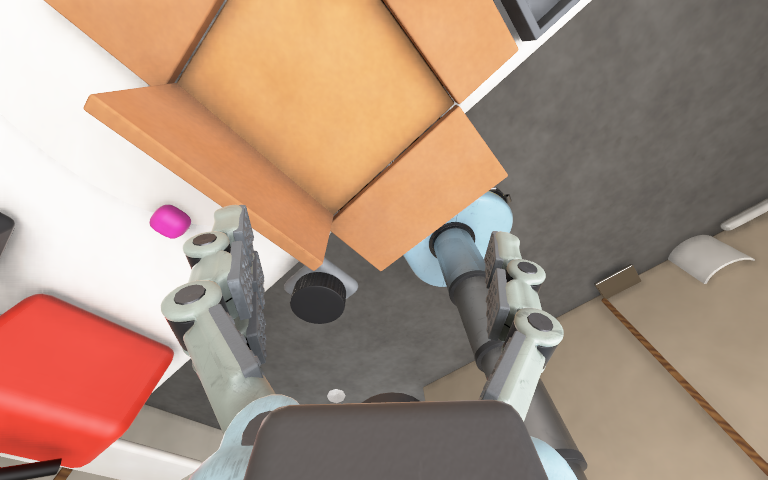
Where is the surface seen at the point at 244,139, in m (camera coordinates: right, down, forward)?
(-0.134, -0.096, 0.269)

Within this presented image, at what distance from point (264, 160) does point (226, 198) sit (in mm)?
82

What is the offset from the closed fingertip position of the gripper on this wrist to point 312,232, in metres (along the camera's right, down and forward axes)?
(-0.061, -0.009, 0.114)

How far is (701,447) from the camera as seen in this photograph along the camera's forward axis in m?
1.16

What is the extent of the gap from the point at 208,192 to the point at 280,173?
0.09 metres

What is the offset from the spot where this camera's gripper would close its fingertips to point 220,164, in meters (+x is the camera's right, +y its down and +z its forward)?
(-0.122, -0.061, 0.073)

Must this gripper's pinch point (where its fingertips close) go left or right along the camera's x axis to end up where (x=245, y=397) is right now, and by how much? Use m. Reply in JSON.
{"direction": "left", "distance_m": 0.025}

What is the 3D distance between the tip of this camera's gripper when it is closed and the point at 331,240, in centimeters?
135.6

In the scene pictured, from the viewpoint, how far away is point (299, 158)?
0.923 feet

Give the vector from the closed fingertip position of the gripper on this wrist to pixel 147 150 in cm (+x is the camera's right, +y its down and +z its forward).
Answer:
(-15.1, -6.1, 3.9)

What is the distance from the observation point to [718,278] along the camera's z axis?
1.44m

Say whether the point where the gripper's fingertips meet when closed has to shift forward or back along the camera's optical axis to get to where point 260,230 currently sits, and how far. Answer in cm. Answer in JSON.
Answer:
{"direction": "forward", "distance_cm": 7.6}

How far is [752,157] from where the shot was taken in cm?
132.3

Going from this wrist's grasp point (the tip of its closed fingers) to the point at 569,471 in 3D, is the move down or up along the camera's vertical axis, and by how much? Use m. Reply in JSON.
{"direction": "down", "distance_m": 0.037}

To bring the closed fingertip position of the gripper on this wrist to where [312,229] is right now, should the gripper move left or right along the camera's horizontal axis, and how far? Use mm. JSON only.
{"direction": "left", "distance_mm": 62}

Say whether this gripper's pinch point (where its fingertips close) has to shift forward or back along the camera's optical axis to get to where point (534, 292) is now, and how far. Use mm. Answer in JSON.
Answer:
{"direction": "back", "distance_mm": 34}

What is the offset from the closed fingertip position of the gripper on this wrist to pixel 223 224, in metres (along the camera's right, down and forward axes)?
(-0.060, -0.009, -0.032)

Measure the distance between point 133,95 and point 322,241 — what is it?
0.550 ft

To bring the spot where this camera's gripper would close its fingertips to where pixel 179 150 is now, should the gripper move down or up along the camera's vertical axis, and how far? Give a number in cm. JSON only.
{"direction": "up", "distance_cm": 6.4}

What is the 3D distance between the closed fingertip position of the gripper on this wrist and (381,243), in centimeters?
18.0
